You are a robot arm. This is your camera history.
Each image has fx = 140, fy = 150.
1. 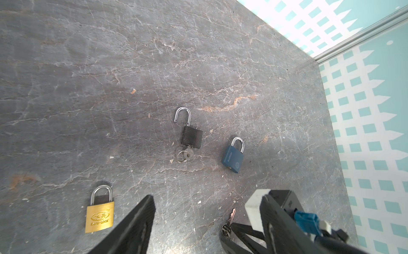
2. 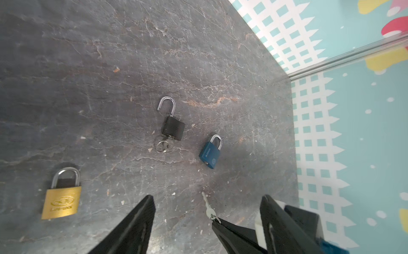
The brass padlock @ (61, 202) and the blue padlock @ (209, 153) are 198 mm apart.
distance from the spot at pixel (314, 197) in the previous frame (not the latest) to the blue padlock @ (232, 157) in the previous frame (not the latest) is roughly 312 mm
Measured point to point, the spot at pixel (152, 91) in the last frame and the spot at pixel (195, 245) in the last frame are 246 mm apart.
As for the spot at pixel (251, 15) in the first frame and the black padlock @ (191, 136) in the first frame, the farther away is the spot at pixel (251, 15) in the first frame.
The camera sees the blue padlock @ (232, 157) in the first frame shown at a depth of 261 mm.
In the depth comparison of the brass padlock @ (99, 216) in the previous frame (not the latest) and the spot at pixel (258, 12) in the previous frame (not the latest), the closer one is the brass padlock @ (99, 216) in the previous frame (not the latest).
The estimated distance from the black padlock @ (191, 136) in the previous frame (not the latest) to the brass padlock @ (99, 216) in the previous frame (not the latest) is 140 mm.
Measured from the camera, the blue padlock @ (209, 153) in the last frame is 269 mm away.
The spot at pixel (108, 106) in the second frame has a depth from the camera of 181 mm.
